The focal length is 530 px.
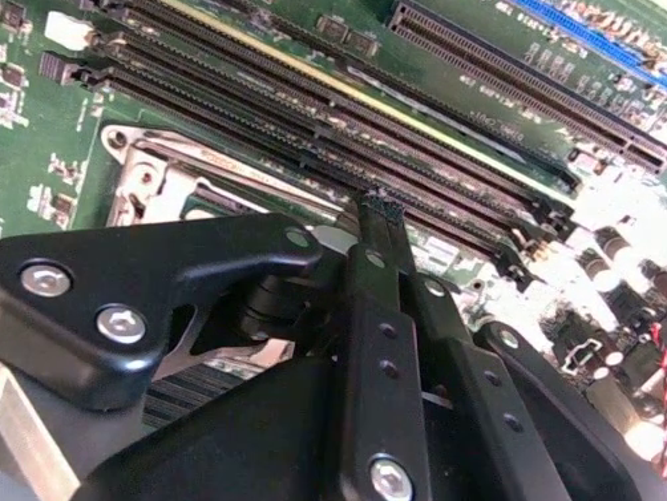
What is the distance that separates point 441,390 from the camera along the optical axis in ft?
0.312

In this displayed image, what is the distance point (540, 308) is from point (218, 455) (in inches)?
5.91

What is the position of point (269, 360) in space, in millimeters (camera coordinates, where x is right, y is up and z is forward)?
(-23, -40, 191)

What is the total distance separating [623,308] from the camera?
179mm

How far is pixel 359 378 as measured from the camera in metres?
0.078

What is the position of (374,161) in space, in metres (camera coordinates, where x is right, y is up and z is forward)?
(0.012, 0.027, 0.159)

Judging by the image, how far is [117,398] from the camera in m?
0.069

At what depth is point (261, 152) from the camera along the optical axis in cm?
15.6

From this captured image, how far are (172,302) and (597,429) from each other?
0.082 metres

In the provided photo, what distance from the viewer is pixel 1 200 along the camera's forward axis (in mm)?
170

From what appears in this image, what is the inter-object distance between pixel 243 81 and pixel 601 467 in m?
0.126

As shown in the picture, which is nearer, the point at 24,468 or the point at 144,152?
the point at 24,468

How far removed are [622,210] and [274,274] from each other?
121 millimetres

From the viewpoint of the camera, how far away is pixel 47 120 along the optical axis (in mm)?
157

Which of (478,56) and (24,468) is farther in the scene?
(478,56)

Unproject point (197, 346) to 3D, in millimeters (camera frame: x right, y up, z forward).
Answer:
(-28, -20, 108)

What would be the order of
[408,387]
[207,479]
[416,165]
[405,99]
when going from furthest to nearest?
1. [416,165]
2. [405,99]
3. [408,387]
4. [207,479]

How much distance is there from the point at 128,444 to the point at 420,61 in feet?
0.404

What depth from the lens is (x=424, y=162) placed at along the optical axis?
159mm

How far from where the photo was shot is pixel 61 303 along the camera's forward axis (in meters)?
0.070

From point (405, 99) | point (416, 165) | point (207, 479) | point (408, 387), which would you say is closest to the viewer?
point (207, 479)

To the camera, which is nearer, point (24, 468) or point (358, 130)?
point (24, 468)
